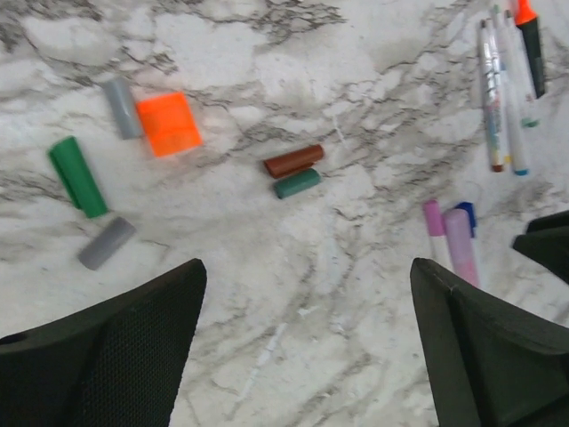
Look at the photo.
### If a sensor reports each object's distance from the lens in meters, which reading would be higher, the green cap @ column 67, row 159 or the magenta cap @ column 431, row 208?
The magenta cap.

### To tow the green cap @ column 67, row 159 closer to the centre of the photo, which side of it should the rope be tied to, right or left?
Right.

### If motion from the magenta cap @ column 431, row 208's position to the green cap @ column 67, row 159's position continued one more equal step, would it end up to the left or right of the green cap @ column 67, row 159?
Left.

